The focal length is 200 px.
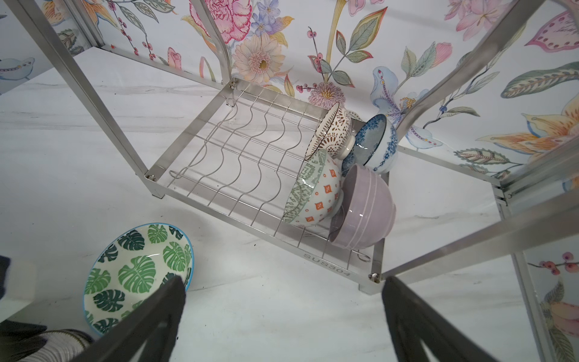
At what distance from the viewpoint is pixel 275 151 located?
0.443 metres

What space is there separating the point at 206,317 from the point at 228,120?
0.364 m

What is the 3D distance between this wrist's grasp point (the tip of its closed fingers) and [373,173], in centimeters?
21.1

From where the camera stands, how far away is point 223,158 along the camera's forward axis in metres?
0.423

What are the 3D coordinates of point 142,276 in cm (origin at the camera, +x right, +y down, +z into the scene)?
(-20.0, 14.0, 28.9)

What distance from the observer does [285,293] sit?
0.303m

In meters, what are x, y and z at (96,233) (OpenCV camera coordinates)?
(-0.297, 0.094, 0.324)

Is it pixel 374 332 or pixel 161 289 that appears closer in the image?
pixel 161 289

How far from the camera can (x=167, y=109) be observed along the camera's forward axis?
19.16 inches

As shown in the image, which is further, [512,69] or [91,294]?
[512,69]

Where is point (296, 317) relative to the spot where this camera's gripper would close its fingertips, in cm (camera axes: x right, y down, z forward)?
(2.1, 14.4, 19.4)

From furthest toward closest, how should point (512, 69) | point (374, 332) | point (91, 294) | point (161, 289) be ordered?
point (512, 69)
point (374, 332)
point (91, 294)
point (161, 289)

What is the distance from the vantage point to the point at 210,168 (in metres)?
0.408

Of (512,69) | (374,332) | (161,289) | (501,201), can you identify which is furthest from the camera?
(501,201)

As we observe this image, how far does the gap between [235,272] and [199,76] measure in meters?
0.531

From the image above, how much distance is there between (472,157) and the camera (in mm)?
480

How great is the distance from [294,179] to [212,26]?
293 millimetres

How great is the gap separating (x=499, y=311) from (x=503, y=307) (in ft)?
0.038

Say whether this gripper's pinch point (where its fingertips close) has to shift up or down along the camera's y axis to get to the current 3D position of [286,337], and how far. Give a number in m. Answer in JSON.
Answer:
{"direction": "down", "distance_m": 0.161}

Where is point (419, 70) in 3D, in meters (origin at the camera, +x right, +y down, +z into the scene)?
(0.276, -0.190, 0.405)

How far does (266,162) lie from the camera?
426 millimetres

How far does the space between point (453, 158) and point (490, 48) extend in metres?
0.353

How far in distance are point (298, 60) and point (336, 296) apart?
45.6cm

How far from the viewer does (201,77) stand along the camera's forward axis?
0.602 meters

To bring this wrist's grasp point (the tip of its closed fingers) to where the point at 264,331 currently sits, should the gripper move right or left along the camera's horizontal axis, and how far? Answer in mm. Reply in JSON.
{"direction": "left", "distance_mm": 23}

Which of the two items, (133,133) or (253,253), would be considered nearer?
(253,253)

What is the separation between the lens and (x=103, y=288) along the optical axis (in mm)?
255
